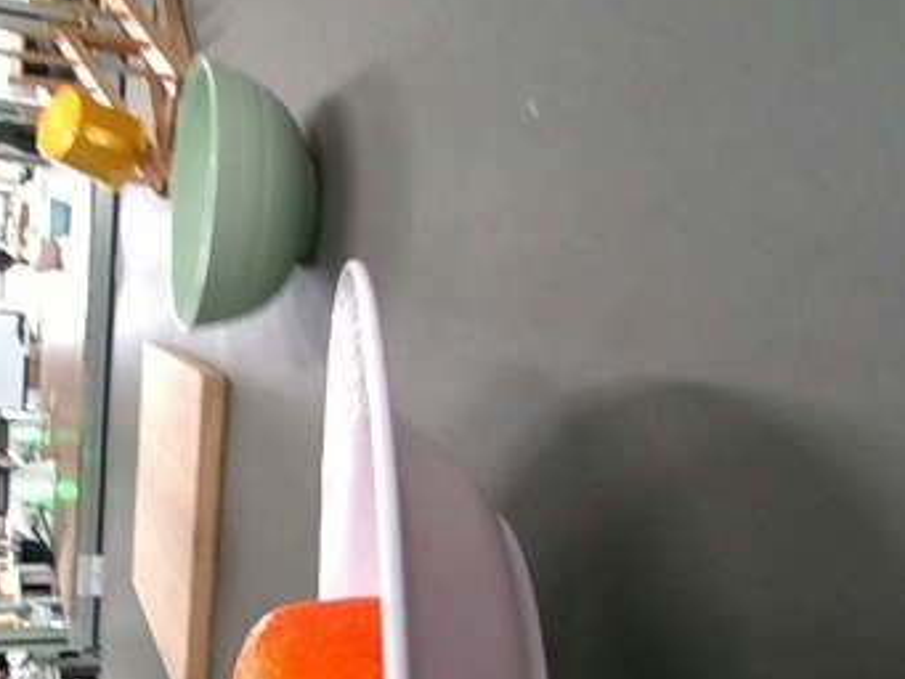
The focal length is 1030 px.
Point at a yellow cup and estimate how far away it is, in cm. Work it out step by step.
Pixel: (96, 136)
Opposite edges: (42, 111), (140, 160)
Apparent span = sqrt((140 - 42)^2 + (160 - 111)^2) = 110 px
True span: about 9.2 cm
Distance = focal length * true span / apparent span = 1030 * 9.2 / 110 = 86.1 cm
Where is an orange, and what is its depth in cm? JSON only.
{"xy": [309, 667], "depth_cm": 20.9}
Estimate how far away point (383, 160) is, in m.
0.42
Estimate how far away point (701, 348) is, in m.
0.22
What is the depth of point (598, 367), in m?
0.26
